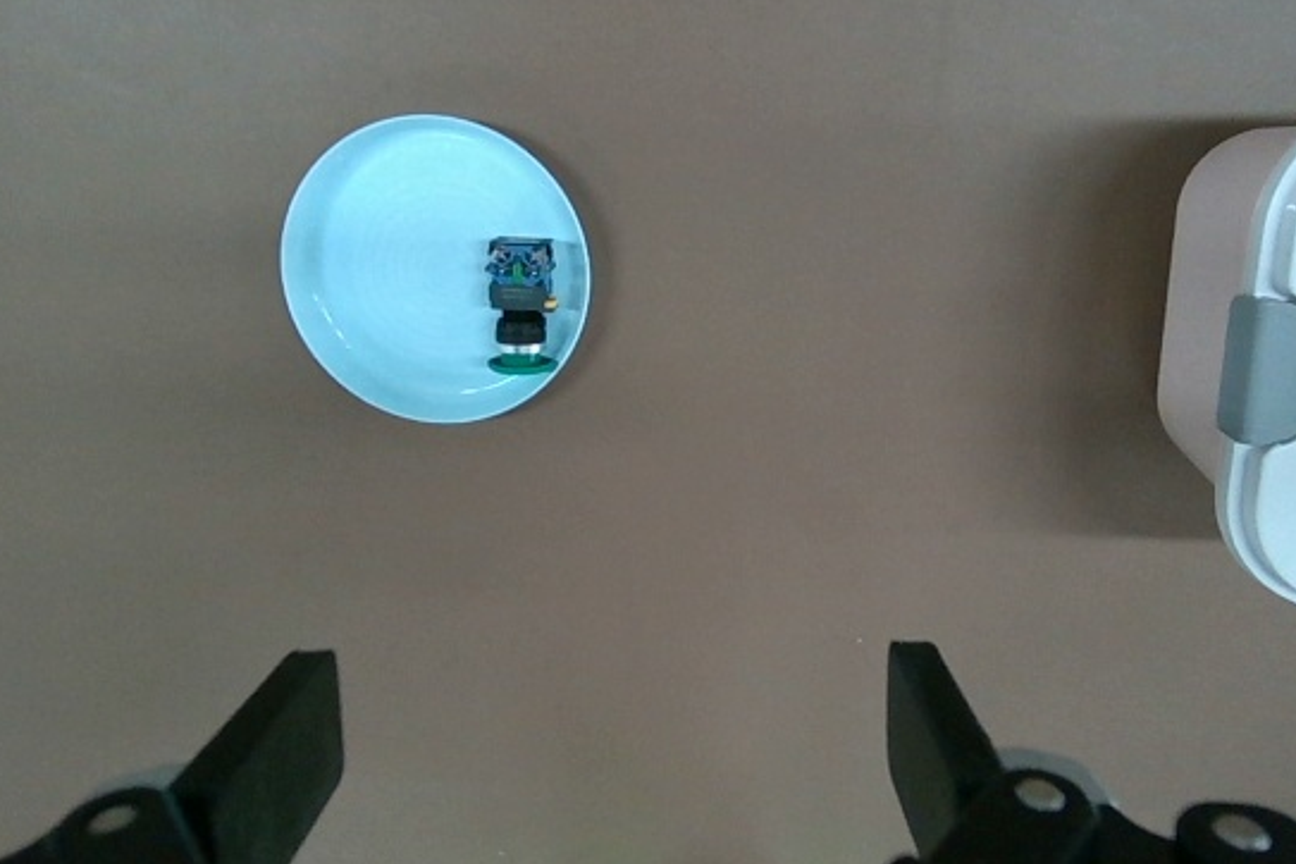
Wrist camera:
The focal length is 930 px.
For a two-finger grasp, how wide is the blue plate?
roughly 18.3 cm
